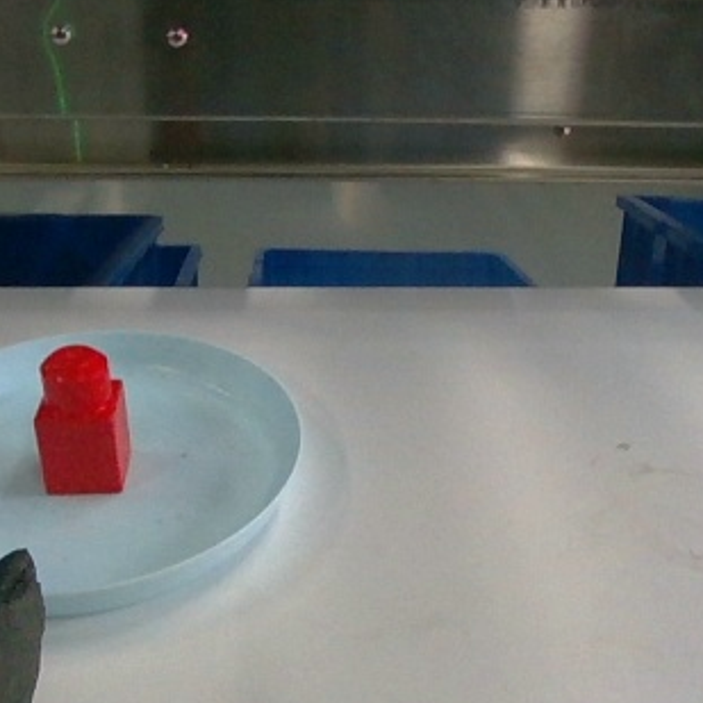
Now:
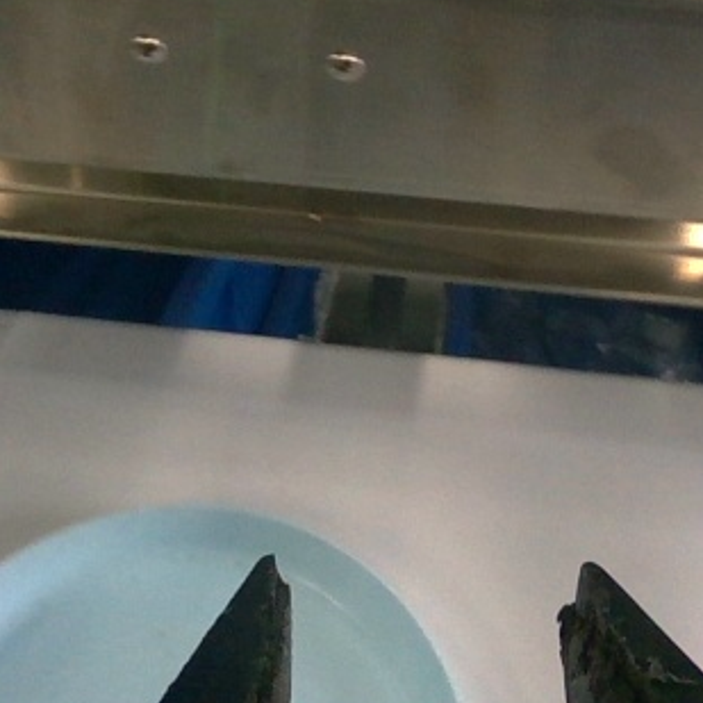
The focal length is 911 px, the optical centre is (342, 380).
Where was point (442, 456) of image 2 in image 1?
[264, 324]
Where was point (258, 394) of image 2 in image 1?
[131, 309]
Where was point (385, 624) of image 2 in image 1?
[231, 375]
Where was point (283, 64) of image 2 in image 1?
[138, 36]
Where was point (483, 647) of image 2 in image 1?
[300, 395]
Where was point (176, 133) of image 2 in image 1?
[75, 86]
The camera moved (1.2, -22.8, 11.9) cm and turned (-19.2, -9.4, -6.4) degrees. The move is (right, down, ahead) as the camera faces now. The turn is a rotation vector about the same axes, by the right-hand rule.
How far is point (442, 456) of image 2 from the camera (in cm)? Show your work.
Match in image 1: (264, 324)
Lens distortion: small
With the camera's turn undone = (264, 324) rotated by (19.2, 9.4, 6.4) degrees = (440, -2)
Parallax in y = -2 - 456 = -458 px
Pixels from centre = -2 - 380 = -382 px
Depth = (focal length · move down - pixels from centre · move ahead) / parallax = (911 · (-22.8) - (-382) · 11.9) / (-458) = (-20770.8 - (-4545.8)) / (-458) = -16225 / (-458) = 35.4 cm
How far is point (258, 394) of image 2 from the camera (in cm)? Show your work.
Match in image 1: (131, 309)
Lens distortion: small
With the camera's turn undone = (131, 309) rotated by (19.2, 9.4, 6.4) degrees = (301, -30)
Parallax in y = -30 - 394 = -424 px
Pixels from centre = -30 - 380 = -410 px
Depth = (focal length · move down - pixels from centre · move ahead) / parallax = (911 · (-22.8) - (-410) · 11.9) / (-424) = (-20770.8 - (-4879)) / (-424) = -15891.8 / (-424) = 37.5 cm
